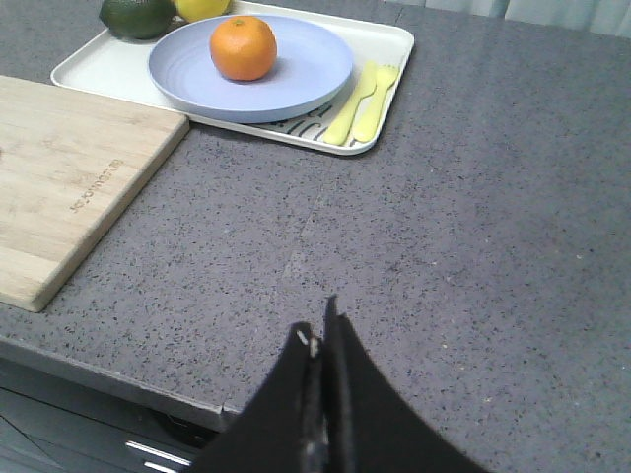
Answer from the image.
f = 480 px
the spot at pixel (23, 168) distance from lens: 45.1 cm
the spot at pixel (445, 272) / the spot at pixel (206, 222) distance: 20.4 cm
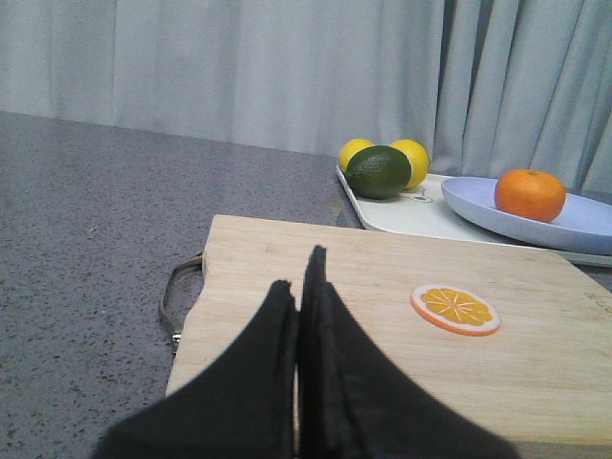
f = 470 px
the spot at pixel (20, 233) distance from lens: 35.9 cm
the spot at pixel (28, 76) / the spot at pixel (345, 394) distance: 79.3 cm
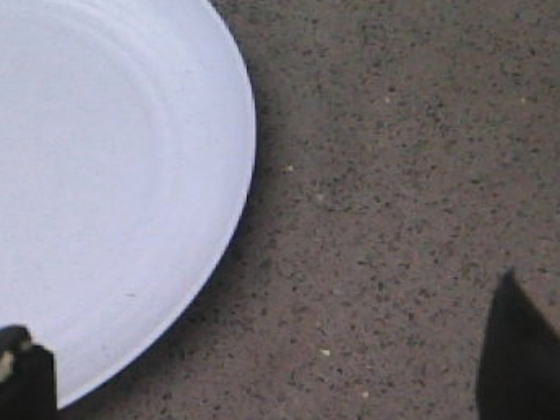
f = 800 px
the spot at pixel (12, 25) distance from lens: 33.2 cm
the spot at pixel (12, 25) / the spot at pixel (168, 412) distance: 17.8 cm
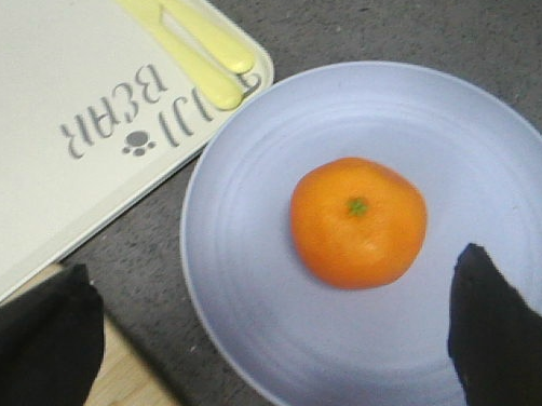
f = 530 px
the spot at pixel (72, 176) distance from lens: 34.3 cm
the spot at pixel (517, 360) / the spot at pixel (317, 333) distance: 21.8 cm
